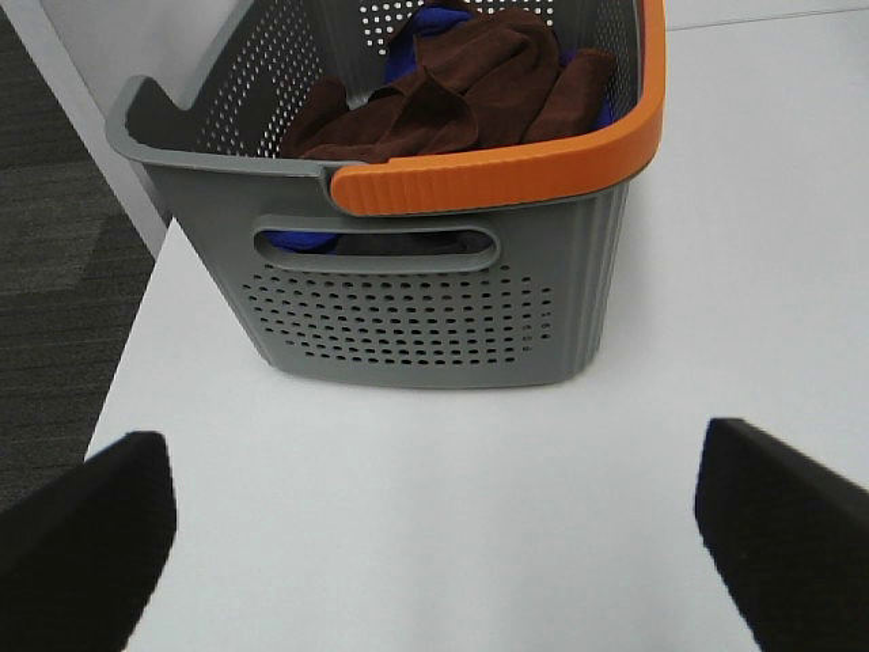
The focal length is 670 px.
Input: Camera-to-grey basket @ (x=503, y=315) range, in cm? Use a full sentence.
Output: The camera is separated from the grey basket @ (x=503, y=315) by 36.2 centimetres.
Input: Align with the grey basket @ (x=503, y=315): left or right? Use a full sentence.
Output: In the photo, the grey basket @ (x=503, y=315) is found to the right of the gripper.
